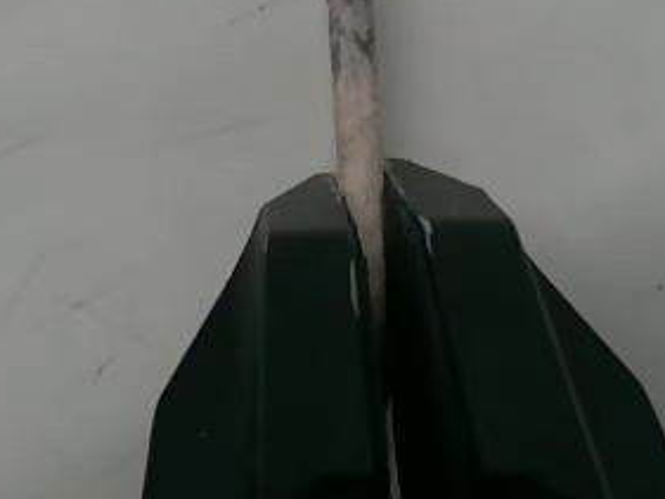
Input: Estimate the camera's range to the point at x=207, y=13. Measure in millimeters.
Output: 113 mm
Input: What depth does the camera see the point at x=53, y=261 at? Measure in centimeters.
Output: 11.0 cm
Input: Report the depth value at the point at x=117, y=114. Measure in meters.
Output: 0.113 m
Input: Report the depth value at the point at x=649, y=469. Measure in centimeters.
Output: 6.5 cm
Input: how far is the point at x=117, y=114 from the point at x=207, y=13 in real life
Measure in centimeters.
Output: 1.7 cm
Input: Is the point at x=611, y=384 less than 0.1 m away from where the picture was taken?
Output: yes
